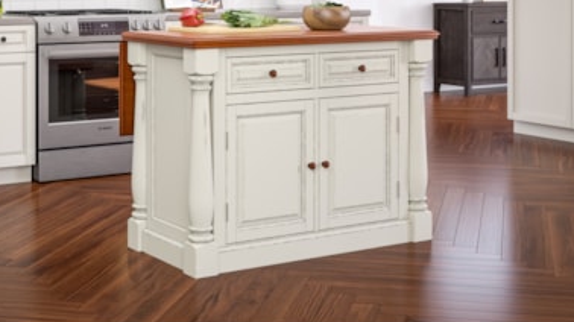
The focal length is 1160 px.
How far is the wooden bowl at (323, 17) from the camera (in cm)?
514.1
